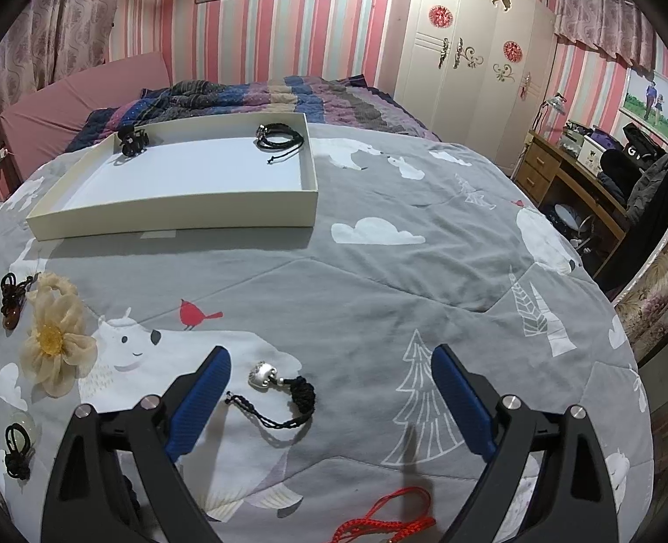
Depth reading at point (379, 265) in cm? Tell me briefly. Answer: Estimated at 19.9 centimetres.
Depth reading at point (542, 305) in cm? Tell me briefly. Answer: Estimated at 19.3 centimetres.
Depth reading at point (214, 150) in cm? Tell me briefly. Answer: Estimated at 30.9 centimetres.
